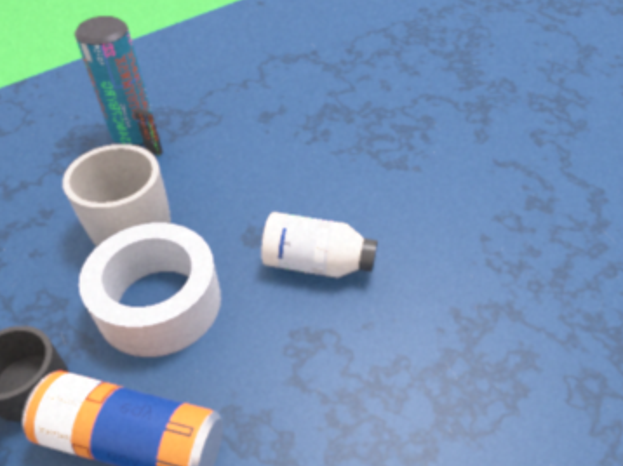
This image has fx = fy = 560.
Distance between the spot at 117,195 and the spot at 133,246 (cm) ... 11
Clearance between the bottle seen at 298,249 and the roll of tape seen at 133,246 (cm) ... 4
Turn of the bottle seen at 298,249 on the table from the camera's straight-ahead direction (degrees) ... 76
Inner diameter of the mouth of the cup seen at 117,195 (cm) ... 7
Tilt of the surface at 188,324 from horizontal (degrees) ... 90
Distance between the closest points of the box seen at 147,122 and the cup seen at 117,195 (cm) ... 7
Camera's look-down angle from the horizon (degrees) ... 48
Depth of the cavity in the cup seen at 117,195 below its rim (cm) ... 7
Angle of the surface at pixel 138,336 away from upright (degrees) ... 0
